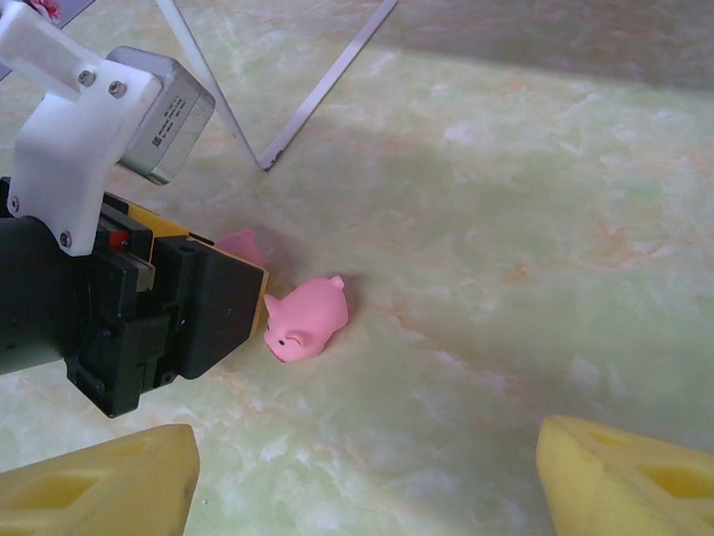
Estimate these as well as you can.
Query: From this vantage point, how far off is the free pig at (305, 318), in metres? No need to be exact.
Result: 0.21 metres
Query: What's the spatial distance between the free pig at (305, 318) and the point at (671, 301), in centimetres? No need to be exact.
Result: 17 centimetres
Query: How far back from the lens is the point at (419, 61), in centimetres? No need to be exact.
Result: 33 centimetres
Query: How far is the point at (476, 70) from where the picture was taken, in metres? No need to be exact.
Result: 0.31 metres
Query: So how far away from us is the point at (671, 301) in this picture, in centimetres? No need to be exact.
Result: 20 centimetres
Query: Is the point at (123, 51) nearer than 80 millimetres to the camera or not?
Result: no
